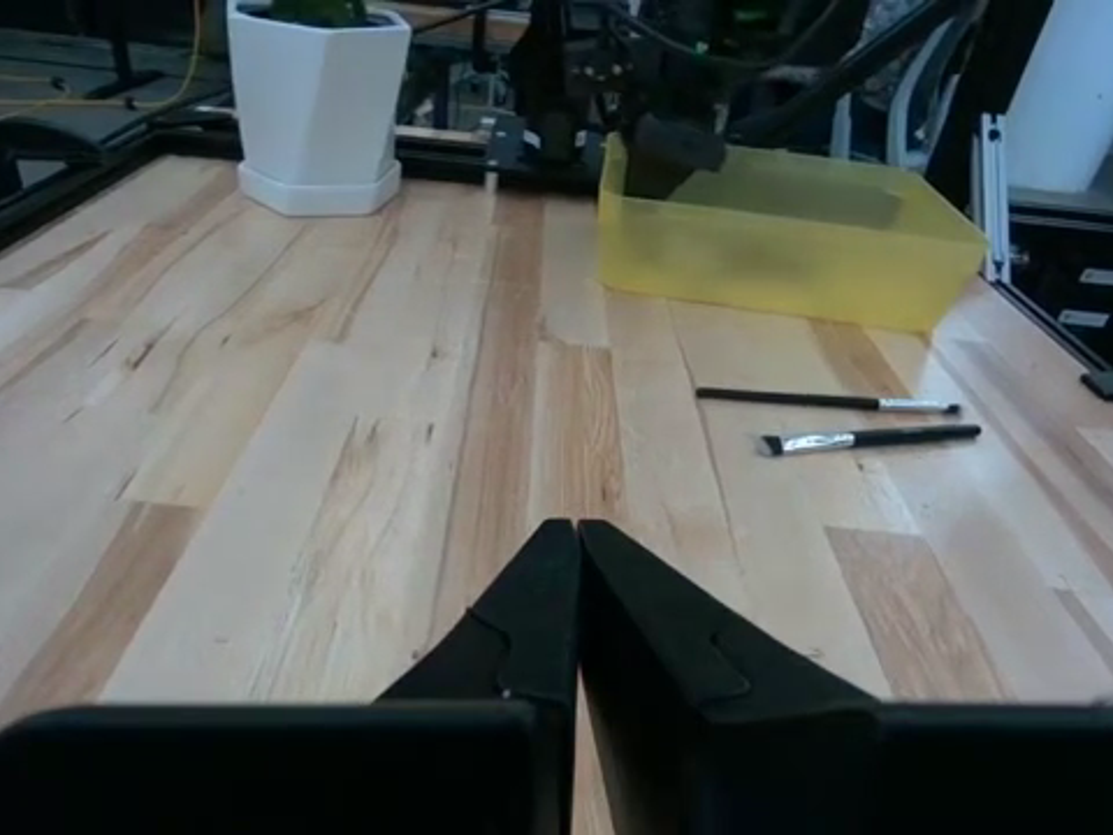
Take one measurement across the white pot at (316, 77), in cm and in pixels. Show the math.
True size ≈ 11.7 cm
Edges: (238, 112), (393, 114)
Size in the image = √((393 − 238)² + (114 − 112)²) = 155 px
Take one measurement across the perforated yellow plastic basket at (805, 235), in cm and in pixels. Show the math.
True size ≈ 24.5 cm
Edges: (598, 207), (982, 260)
Size in the image = √((982 − 598)² + (260 − 207)²) = 388 px
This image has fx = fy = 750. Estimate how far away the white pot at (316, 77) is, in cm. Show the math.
Depth = focal length × true size ÷ size in the image = 750 × 11.7 ÷ 155 = 56.6 cm
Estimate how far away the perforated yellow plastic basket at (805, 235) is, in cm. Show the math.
Depth = focal length × true size ÷ size in the image = 750 × 24.5 ÷ 388 = 47.4 cm
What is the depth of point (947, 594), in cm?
30.6
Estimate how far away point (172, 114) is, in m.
0.723
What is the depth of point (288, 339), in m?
0.431
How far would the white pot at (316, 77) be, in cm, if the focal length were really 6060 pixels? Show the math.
Depth = focal length × true size ÷ size in the image = 6060 × 11.7 ÷ 155 = 457.4 cm
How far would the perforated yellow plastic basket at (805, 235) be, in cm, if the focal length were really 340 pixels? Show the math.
Depth = focal length × true size ÷ size in the image = 340 × 24.5 ÷ 388 = 21.5 cm
